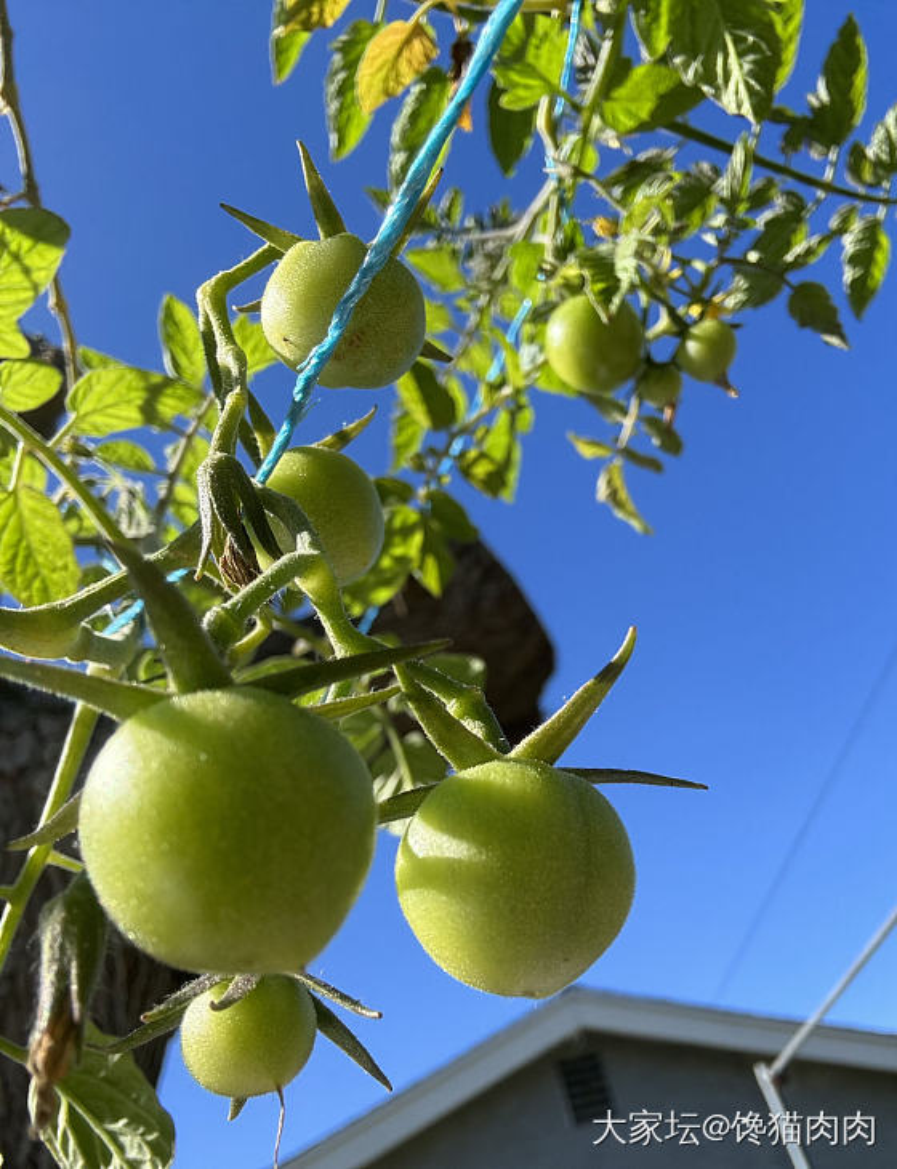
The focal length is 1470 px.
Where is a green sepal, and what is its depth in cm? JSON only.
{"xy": [175, 628], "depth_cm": 15.3}
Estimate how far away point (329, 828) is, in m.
0.149
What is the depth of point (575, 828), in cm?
17.0
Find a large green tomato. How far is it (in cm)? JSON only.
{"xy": [226, 831], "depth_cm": 14.8}
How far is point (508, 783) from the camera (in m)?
0.171
